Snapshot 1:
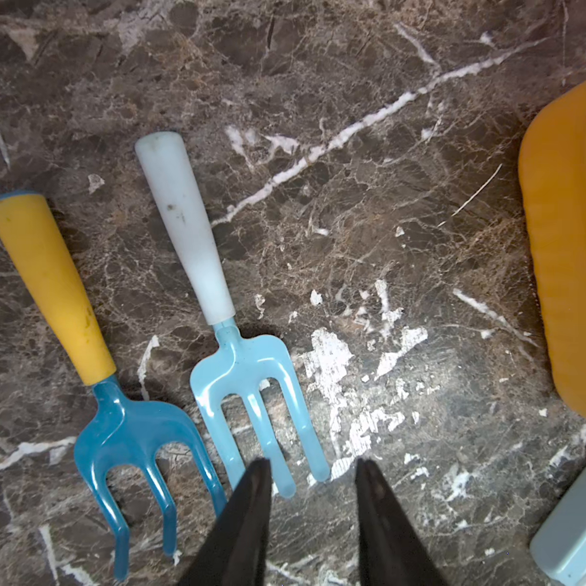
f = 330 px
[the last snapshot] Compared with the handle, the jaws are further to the right in the image.
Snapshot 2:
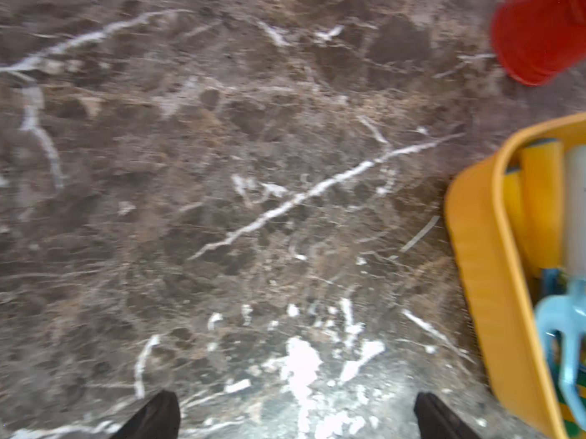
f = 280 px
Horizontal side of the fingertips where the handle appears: right
